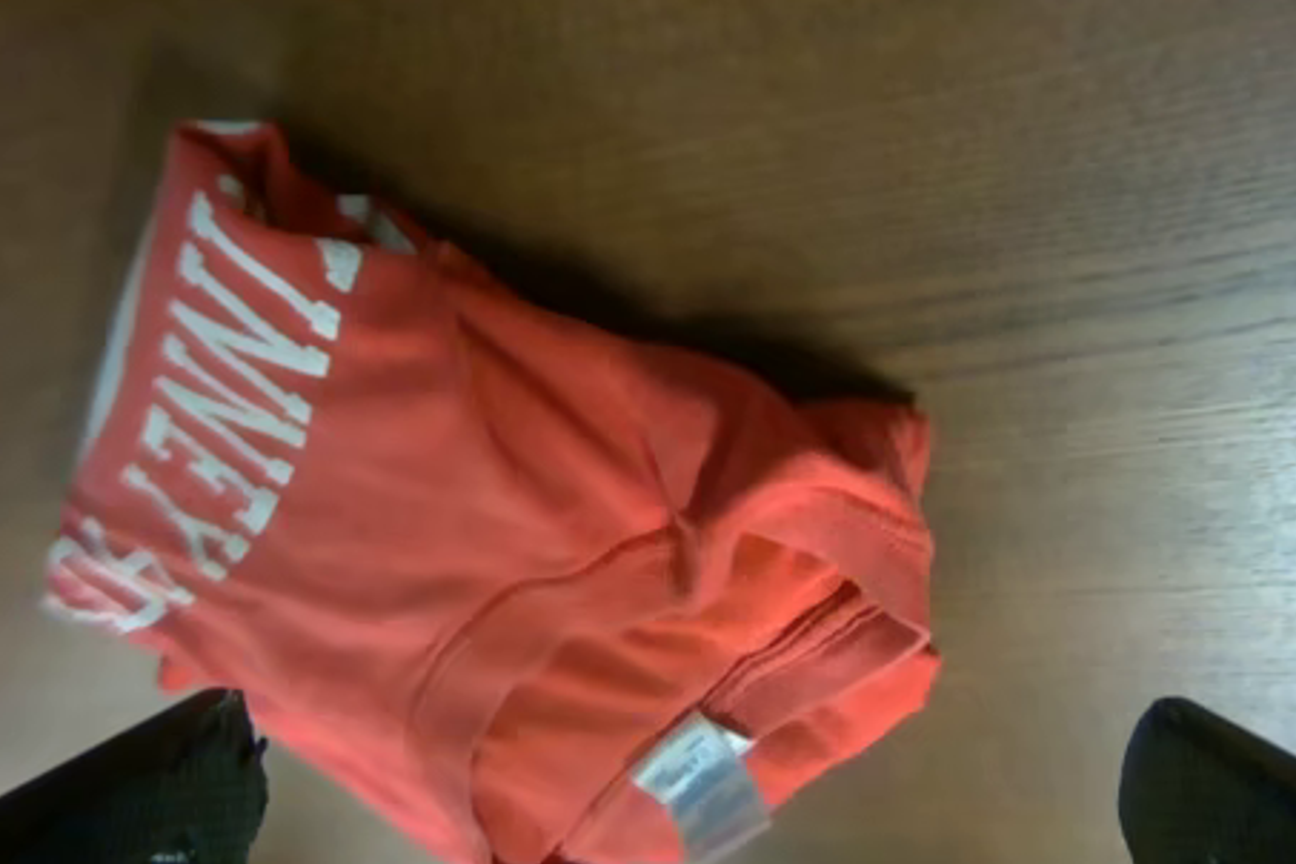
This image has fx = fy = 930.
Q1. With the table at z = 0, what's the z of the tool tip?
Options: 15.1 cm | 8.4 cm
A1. 15.1 cm

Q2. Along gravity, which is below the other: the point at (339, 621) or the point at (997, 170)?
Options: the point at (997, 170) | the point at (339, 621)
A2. the point at (997, 170)

